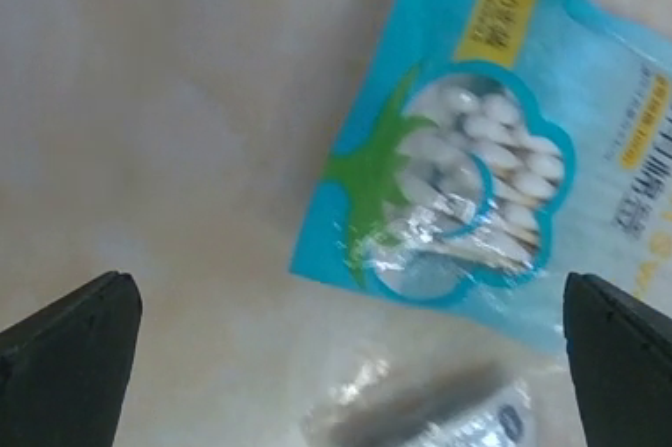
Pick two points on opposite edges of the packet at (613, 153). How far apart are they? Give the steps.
Real size ≈ 8.6 cm
Edge pixels: (534, 346), (661, 37)
Size in pixels = √((661 − 534)² + (346 − 37)²) = 334 px
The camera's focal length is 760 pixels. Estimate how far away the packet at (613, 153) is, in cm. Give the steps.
Distance from the camera = focal length × real size ÷ size in pixels = 760 × 8.6 ÷ 334 = 19.6 cm
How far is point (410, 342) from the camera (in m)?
0.195
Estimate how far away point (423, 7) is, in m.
0.170
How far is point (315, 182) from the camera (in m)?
0.181
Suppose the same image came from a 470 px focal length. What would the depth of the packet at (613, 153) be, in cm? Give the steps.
Distance from the camera = focal length × real size ÷ size in pixels = 470 × 8.6 ÷ 334 = 12.1 cm
